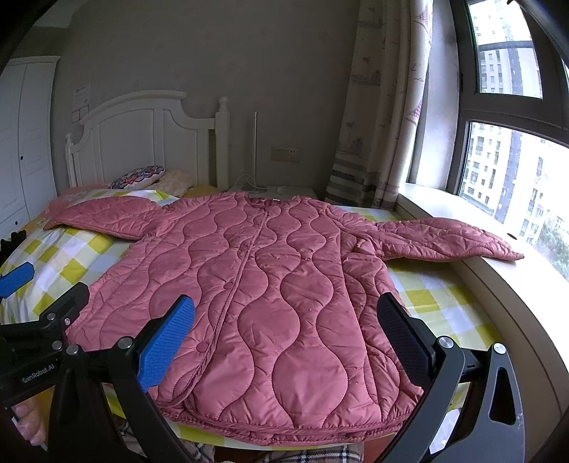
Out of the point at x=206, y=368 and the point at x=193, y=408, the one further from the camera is the point at x=206, y=368.
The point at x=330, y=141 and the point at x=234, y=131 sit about 588 mm from each other.
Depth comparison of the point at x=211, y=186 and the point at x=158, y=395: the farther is the point at x=211, y=186.
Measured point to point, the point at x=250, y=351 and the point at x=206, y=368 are 54 mm apart.
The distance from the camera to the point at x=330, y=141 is 1236 mm.
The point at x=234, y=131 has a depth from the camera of 1177 mm.
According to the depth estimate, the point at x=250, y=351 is 217 mm from the camera.
